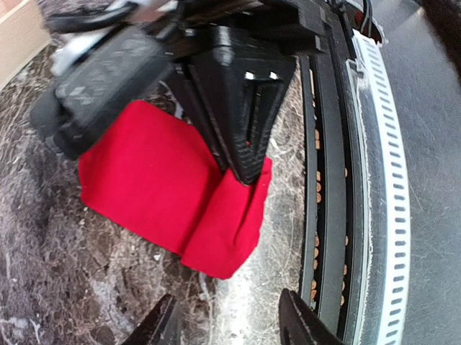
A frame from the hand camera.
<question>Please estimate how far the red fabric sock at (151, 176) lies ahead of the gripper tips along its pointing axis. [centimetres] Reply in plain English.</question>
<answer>The red fabric sock at (151, 176) lies ahead of the gripper tips, along the gripper axis, by 7.4 centimetres.</answer>
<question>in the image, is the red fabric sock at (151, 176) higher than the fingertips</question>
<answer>Yes.</answer>
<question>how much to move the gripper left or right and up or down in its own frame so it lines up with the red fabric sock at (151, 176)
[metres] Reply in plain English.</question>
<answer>The alignment correction needed for the red fabric sock at (151, 176) in the end effector's frame is 0.047 metres to the left and 0.022 metres up.</answer>
